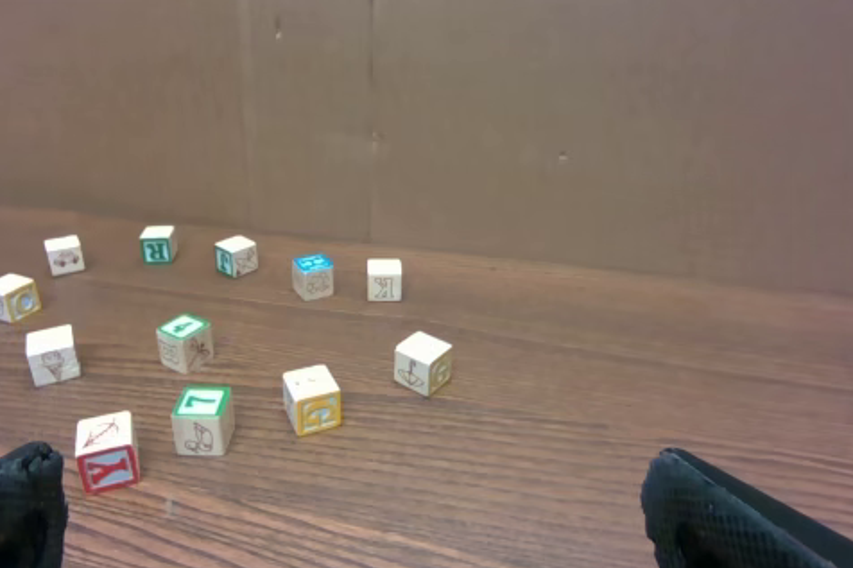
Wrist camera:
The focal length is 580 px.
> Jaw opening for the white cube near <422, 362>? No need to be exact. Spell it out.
four centimetres
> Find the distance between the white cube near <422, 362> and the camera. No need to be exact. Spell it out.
forty centimetres
